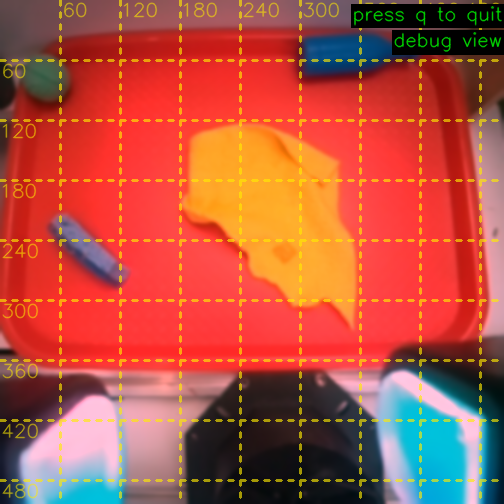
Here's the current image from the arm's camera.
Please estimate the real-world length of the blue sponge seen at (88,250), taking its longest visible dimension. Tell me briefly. About 2.9 inches.
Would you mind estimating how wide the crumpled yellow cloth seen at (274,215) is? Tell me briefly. 4.5 inches
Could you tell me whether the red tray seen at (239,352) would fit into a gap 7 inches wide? no
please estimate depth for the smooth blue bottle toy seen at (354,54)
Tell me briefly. Roughly 11.6 inches from the viewpoint.
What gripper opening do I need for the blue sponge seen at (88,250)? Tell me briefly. Something like 0.8 inches.
